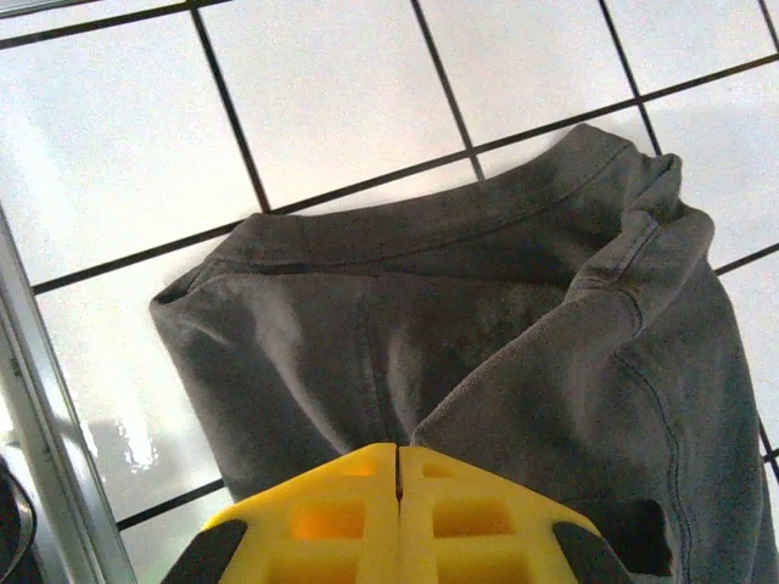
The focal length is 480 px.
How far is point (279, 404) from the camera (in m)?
0.199
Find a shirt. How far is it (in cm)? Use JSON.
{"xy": [487, 316], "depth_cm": 21.7}
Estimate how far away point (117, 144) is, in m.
0.200
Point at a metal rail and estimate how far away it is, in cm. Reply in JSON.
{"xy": [49, 462], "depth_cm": 18.5}
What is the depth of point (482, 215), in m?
0.224
